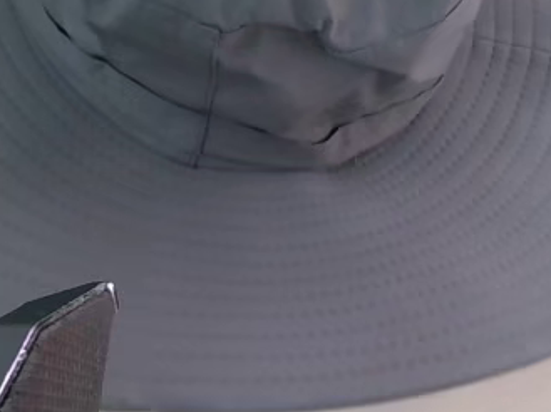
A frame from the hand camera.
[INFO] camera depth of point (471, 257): 7.3 inches.
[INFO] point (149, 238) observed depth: 6.7 inches.
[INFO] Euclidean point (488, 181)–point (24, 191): 5.2 inches.
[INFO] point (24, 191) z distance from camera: 6.5 inches.
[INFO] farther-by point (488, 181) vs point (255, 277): 1.1 inches.
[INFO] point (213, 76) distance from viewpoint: 6.2 inches.
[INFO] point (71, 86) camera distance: 7.1 inches.
